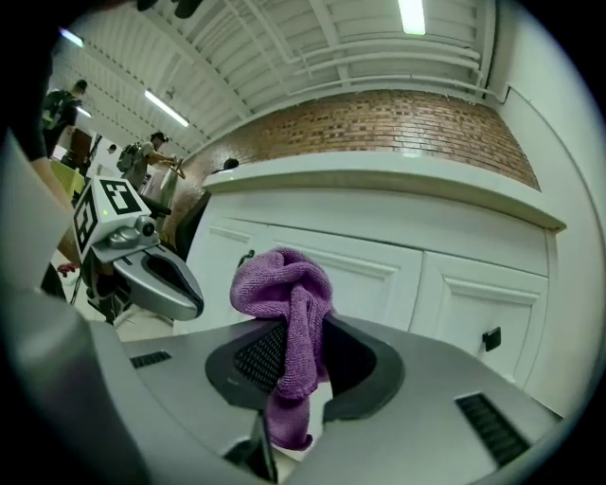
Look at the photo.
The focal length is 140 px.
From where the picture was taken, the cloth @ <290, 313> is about 0.09 meters away.
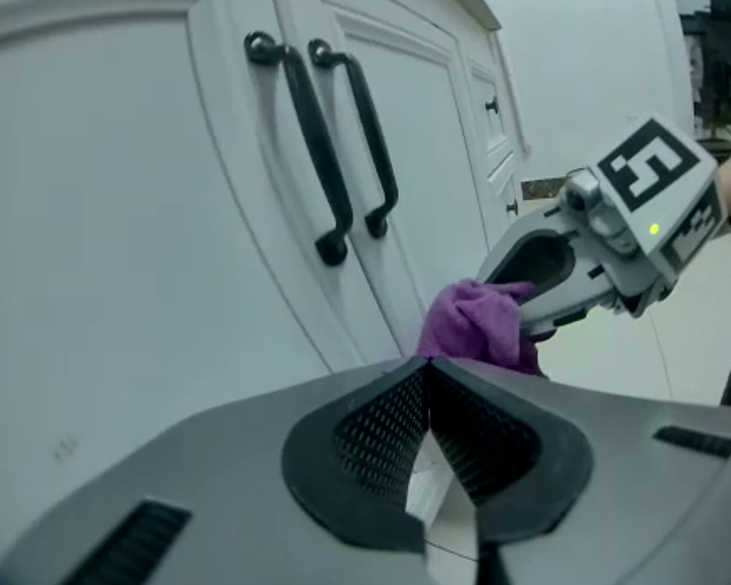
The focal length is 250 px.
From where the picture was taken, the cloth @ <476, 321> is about 0.14 meters away.
